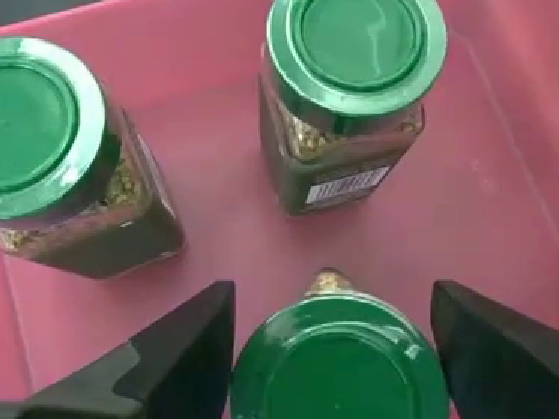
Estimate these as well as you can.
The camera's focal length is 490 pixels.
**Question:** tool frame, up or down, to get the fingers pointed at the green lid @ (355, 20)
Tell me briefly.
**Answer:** Move up.

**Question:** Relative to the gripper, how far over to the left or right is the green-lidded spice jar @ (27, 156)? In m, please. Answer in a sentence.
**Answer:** Lining my fingers up with the green-lidded spice jar @ (27, 156) takes a sideways move of 0.070 m to the left.

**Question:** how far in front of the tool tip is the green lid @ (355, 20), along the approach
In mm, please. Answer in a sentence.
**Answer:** For the fingertips to be even with the green lid @ (355, 20), the arm must advance 31 mm.

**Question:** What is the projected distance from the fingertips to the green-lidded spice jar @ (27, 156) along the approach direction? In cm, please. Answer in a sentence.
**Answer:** Depth-wise, along the approach, the green-lidded spice jar @ (27, 156) lies in front of the fingers by 1.0 cm.

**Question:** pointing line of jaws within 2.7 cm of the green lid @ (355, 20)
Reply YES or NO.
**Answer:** NO

